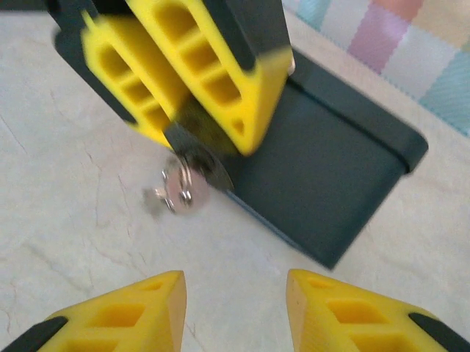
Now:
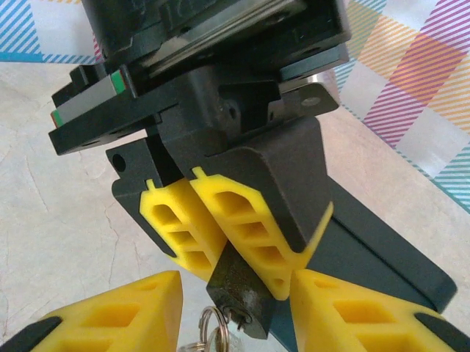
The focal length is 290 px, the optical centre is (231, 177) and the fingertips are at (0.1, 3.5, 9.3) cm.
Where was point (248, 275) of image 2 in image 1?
[209, 125]
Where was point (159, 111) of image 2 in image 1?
out of view
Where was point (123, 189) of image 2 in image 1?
[64, 39]
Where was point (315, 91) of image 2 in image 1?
out of view
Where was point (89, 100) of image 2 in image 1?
out of view
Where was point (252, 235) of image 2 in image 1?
[204, 66]
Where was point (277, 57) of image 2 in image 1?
out of view
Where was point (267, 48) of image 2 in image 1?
out of view
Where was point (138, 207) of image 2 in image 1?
[83, 59]
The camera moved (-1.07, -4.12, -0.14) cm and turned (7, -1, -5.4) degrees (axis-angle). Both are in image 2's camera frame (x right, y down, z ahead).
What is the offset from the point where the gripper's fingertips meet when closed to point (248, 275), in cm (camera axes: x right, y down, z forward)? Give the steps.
Same point in image 1: (209, 125)
Lens distortion: small
Corrected for the turn = (209, 125) rotated by (-7, 1, 5.4) degrees = (218, 159)
Shift in y = 159 − 275 = -116 px
Pixels from centre = 159 − 177 = -18 px
Depth = (focal length × move down − pixels from centre × move ahead) / shift = (290 × (-4.12) − (-18) × (-0.14)) / (-116) = (-1194.8 − 2.52) / (-116) = -1197.32 / (-116) = 10.3 cm
Right of the camera = (x − centre x) × depth / focal length = (248 − 231) × 10.3 / 290 = 0.6 cm
Down from the camera = (y − centre y) × depth / focal length = (275 − 177) × 10.3 / 290 = 3.5 cm
Offset = (right, down, depth) − fingertips = (0.6, 3.5, 10.3) − (0.1, 3.5, 9.3) = (0.5, 0.0, 1.0) cm
If I closed now, would that point be between the fingertips? maybe
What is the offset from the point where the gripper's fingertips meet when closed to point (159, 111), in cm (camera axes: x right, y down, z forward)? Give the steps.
Same point in image 1: out of view, so can't triangulate
Depth ≈ 7.3 cm
Right of the camera = (x − centre x) × depth / focal length = (159 − 231) × 7.3 / 290 = -1.8 cm
Down from the camera = (y − centre y) × depth / focal length = (111 − 177) × 7.3 / 290 = -1.7 cm
Offset = (right, down, depth) − fingertips = (-1.8, -1.7, 7.3) − (0.1, 3.5, 9.3) = (-1.9, -5.2, -2.0) cm
If I closed now, would that point be between the fingertips? no
